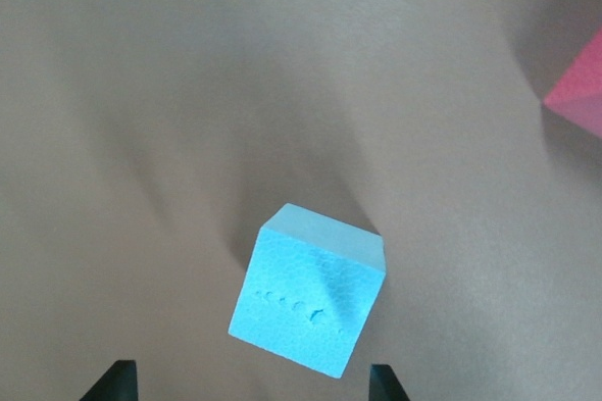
Q1. Which side of the pink block near (575, 97), left or right as the camera sees it, would you poke so that it slides closer to the light blue block near (317, 268)?
A1. Right

Q2. Tap the pink block near (575, 97) on its side farthest from the light blue block near (317, 268). Does it scoot left or right as the camera sees it?
A2. Left

